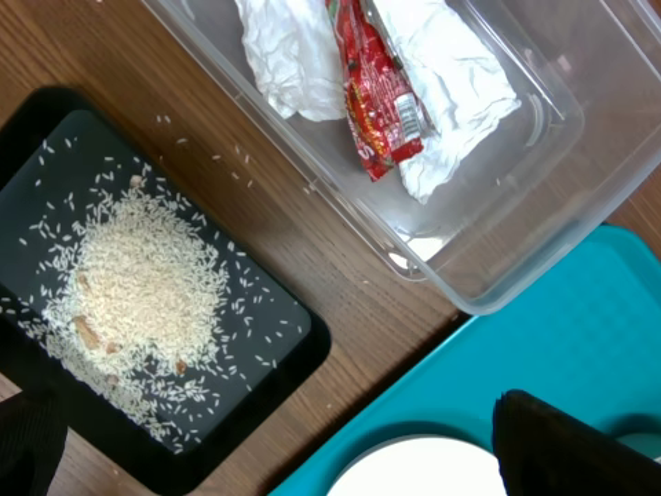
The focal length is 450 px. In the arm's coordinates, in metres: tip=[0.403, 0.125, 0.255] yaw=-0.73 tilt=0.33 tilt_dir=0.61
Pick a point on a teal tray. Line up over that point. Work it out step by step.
Teal tray: pixel (601, 342)
Where the gripper would land: (255, 245)
Gap right in the picture ≈ 0.299 m
Gap up in the picture ≈ -0.082 m
Picture right, in the arm's axes = (cos(yaw), sin(yaw)) = (cos(-0.73), sin(-0.73)) = (0.745, -0.667)
Picture up, in the arm's axes = (-sin(yaw), cos(yaw)) = (0.667, 0.745)
Move = gap right × picture right + gap up × picture up = 0.299 × (0.745, -0.667) + (-0.082) × (0.667, 0.745) = (0.168, -0.261) m
New position = tip + move = (0.403, 0.125) + (0.168, -0.261) = (0.571, -0.136) m
Length of the move = √(0.168² + (-0.261)²) = 0.310 m
Lined up already (within 0.02 m)? 0.310 ≥ 0.02, so no
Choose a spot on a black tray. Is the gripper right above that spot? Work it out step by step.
Black tray: pixel (53, 149)
Where the gripper would land: (255, 245)
Gap right in the picture ≈ -0.151 m
Gap up in the picture ≈ 0.073 m
Picture right, in the arm's axes = (cos(yaw), sin(yaw)) = (cos(-0.73), sin(-0.73)) = (0.745, -0.667)
Picture up, in the arm's axes = (-sin(yaw), cos(yaw)) = (0.667, 0.745)
Move = gap right × picture right + gap up × picture up = -0.151 × (0.745, -0.667) + 0.073 × (0.667, 0.745) = (-0.064, 0.155) m
New position = tip + move = (0.403, 0.125) + (-0.064, 0.155) = (0.339, 0.280) m
Length of the move = √((-0.064)² + 0.155²) = 0.168 m
Lined up (within 0.02 m)? 0.168 ≥ 0.02, so no
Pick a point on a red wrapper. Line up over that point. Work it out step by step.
Red wrapper: pixel (386, 117)
Where the gripper would land: (255, 245)
Gap right in the picture ≈ 0.092 m
Gap up in the picture ≈ 0.097 m
Picture right, in the arm's axes = (cos(yaw), sin(yaw)) = (cos(-0.73), sin(-0.73)) = (0.745, -0.667)
Picture up, in the arm's axes = (-sin(yaw), cos(yaw)) = (0.667, 0.745)
Move = gap right × picture right + gap up × picture up = 0.092 × (0.745, -0.667) + 0.097 × (0.667, 0.745) = (0.133, 0.011) m
New position = tip + move = (0.403, 0.125) + (0.133, 0.011) = (0.536, 0.136) m
Length of the move = √(0.133² + 0.011²) = 0.133 m
Lined up already (within 0.02 m)? 0.133 ≥ 0.02, so no
